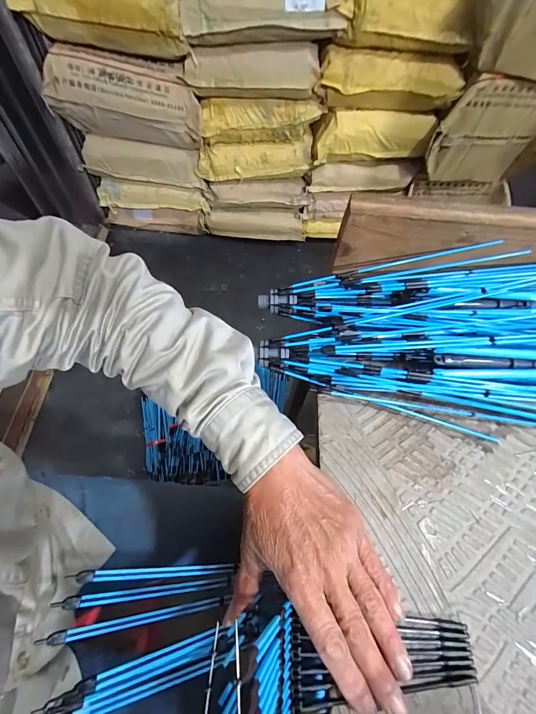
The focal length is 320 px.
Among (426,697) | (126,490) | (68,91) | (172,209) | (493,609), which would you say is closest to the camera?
(426,697)

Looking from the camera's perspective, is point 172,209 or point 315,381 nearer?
point 315,381

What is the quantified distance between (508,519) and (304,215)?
4.087 feet

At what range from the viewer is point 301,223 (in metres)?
1.309

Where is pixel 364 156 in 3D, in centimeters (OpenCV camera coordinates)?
(33.3, -69.2, 110.0)

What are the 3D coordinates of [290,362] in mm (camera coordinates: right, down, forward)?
(20, 5, 276)

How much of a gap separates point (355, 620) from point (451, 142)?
4.325 feet

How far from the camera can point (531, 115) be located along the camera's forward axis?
0.981m

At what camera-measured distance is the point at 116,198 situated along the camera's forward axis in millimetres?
1238

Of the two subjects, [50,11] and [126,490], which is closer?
[126,490]

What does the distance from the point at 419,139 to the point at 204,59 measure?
71.7 centimetres

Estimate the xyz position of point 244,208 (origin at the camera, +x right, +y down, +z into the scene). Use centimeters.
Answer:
(-9.6, -59.5, 128.0)

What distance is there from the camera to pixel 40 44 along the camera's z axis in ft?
2.839

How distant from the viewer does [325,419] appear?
28.5 centimetres

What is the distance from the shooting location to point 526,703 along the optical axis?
207mm

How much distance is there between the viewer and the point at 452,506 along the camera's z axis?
0.260 m

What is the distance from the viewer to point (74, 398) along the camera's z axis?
3.388ft

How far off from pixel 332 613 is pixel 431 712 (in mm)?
86

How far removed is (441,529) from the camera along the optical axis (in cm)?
25.2

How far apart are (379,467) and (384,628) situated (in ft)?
0.347

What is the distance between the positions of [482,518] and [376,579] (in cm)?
10.6

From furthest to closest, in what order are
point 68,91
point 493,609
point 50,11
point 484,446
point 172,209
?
point 172,209 → point 68,91 → point 50,11 → point 484,446 → point 493,609

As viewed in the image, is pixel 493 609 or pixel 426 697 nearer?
pixel 426 697
